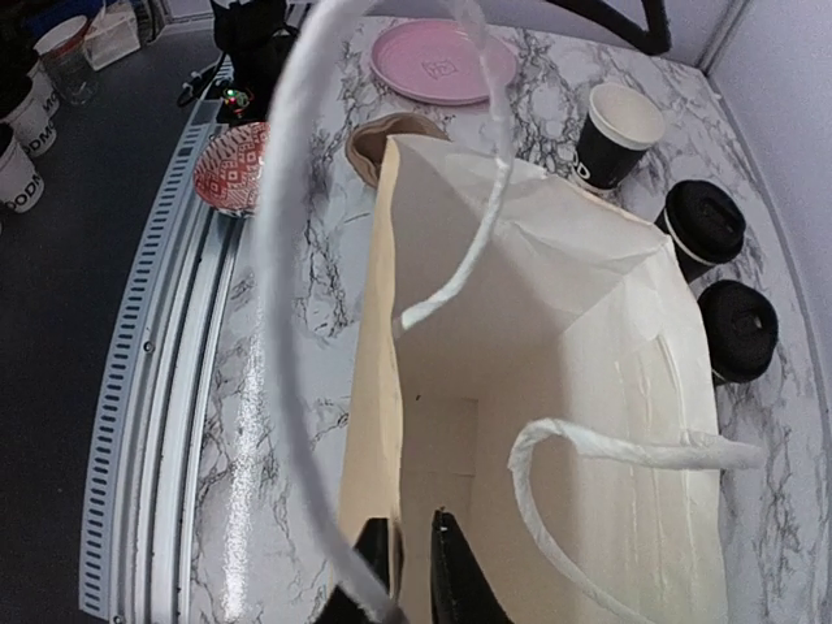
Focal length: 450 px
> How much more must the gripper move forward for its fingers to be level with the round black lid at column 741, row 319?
7.8 in.
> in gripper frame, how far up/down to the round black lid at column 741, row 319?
Down by 1.9 in.
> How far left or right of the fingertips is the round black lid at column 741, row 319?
Right by 10.8 in.
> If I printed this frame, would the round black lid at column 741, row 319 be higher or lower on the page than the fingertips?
Higher.
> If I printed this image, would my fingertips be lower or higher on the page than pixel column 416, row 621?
Higher.
